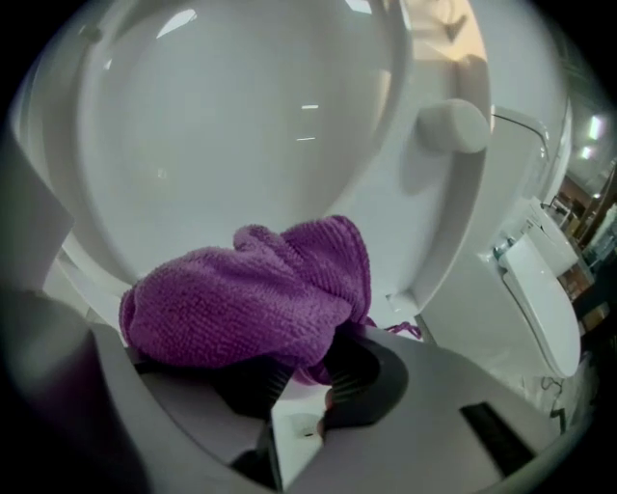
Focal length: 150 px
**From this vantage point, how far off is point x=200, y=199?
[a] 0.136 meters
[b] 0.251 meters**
a

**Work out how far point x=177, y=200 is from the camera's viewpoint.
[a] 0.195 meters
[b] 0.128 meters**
b

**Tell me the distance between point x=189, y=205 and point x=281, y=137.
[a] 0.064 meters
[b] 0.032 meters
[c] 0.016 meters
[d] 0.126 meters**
d

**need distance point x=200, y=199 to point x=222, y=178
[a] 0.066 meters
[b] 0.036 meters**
b

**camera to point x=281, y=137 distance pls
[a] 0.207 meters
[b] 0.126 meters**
b

